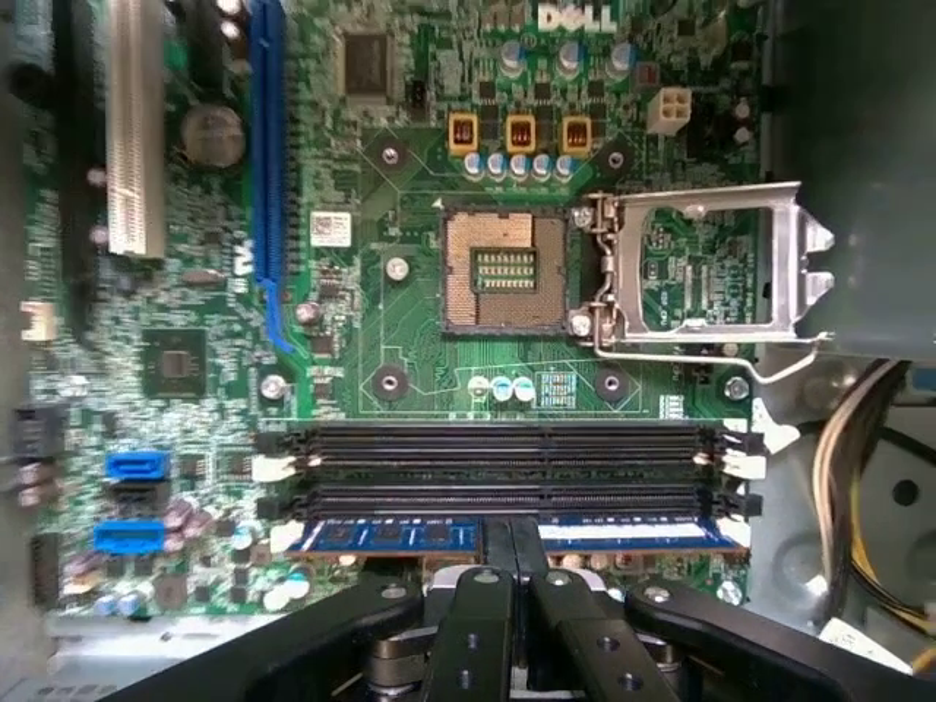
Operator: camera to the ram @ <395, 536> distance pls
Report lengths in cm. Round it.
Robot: That's 18 centimeters.
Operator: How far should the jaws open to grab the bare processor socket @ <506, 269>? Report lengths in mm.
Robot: Looks like 40 millimeters.
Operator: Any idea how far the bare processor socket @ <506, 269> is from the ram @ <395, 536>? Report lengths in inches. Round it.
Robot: approx 4 inches
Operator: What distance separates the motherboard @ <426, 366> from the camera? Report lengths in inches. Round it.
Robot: Around 8 inches.
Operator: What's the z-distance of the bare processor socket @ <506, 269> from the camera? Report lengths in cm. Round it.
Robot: It's roughly 19 centimeters from the lens.
